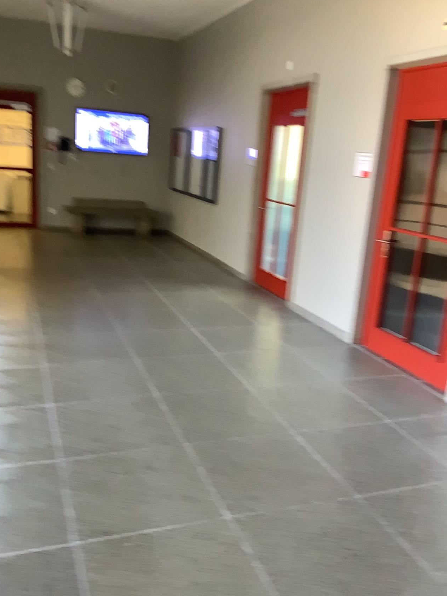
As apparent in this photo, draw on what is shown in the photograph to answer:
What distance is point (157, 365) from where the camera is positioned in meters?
4.26

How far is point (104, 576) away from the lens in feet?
7.14

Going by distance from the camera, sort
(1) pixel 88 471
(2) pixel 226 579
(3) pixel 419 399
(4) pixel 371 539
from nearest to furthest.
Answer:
(2) pixel 226 579 < (4) pixel 371 539 < (1) pixel 88 471 < (3) pixel 419 399

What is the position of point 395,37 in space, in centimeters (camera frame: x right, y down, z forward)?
(135, -204, 438)

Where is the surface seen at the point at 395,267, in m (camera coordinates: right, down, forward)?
(1.42, -0.25, 4.66)

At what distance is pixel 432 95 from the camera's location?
418cm

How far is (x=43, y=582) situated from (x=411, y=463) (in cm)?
204

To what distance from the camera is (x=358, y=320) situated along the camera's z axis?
4956mm

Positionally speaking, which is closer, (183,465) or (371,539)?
(371,539)

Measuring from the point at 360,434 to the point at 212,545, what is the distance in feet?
4.64

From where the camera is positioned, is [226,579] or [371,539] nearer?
[226,579]

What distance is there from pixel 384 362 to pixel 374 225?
3.81ft

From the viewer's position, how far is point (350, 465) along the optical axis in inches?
123

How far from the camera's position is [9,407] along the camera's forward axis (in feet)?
11.1

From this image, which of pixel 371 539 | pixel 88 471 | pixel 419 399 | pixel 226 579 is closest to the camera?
pixel 226 579

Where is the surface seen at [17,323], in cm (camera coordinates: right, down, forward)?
(-177, 21, 481)

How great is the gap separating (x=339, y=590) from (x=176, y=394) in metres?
1.83

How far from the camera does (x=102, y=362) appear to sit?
421 centimetres

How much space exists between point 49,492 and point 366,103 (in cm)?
396

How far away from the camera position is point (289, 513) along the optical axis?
105 inches

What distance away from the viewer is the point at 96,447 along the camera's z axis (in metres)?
3.06

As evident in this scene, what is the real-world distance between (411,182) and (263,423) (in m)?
2.27
